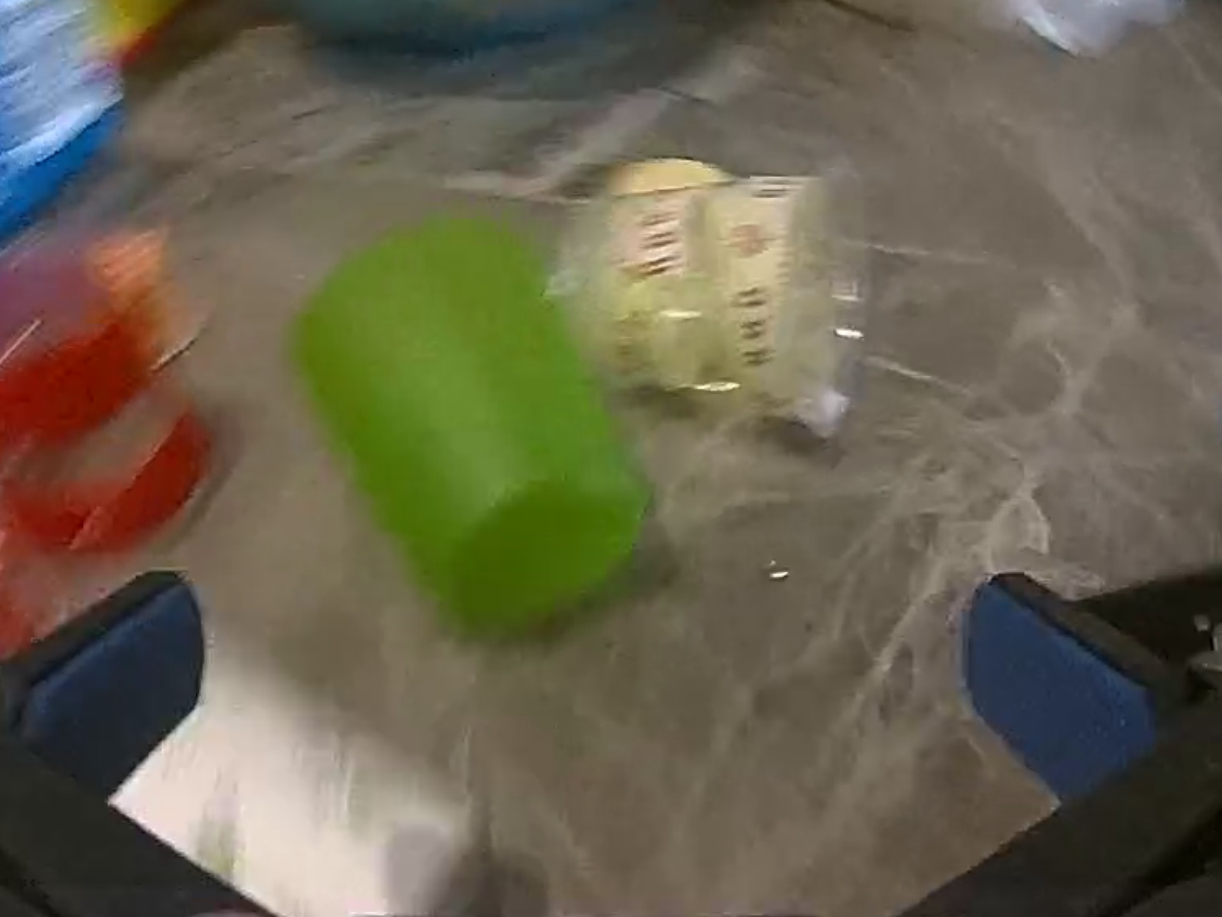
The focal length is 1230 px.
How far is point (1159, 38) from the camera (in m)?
0.53
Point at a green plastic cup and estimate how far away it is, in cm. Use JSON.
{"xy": [438, 360], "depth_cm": 29.3}
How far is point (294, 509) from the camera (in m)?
0.34
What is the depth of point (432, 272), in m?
0.31
